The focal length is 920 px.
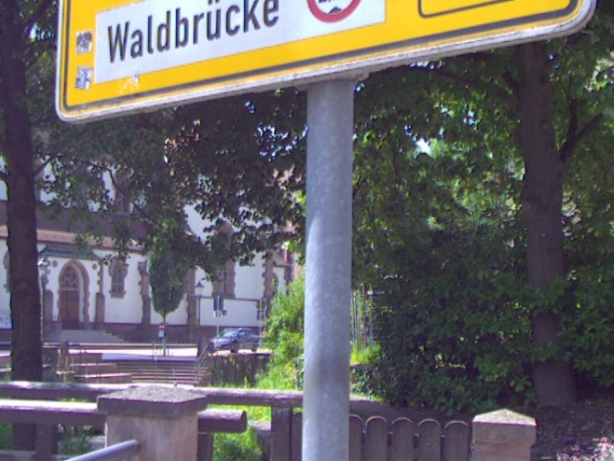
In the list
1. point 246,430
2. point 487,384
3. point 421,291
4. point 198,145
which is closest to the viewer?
point 487,384

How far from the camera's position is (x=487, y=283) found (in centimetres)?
1368

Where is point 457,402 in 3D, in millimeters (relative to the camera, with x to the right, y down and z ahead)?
(2104, 2360, 13397)

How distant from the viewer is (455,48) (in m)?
2.52

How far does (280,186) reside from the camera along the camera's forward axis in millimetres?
16470

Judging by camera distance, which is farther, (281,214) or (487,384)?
(281,214)

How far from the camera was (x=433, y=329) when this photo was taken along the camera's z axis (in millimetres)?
13816

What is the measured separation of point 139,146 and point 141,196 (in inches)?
53.5

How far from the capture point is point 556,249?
42.6 ft

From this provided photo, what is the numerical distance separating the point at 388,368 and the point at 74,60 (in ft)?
42.3

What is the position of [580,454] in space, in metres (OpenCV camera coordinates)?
(2.33, 1.86, 8.23)

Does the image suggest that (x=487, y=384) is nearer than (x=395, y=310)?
Yes

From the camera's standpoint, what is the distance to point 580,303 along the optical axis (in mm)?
12943

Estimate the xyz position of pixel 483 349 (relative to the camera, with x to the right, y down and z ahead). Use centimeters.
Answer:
(269, 178, 1470)

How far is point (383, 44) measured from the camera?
2.43 m

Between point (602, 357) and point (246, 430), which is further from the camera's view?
point (246, 430)

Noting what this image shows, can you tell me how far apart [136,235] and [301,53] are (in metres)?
13.6

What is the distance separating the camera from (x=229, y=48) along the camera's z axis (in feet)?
9.18

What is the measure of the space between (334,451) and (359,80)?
1192 cm

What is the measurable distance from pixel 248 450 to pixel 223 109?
637cm

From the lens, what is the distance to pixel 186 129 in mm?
14535

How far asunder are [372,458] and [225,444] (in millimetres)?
4642

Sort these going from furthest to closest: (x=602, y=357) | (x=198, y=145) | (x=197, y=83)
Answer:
(x=198, y=145) > (x=602, y=357) > (x=197, y=83)
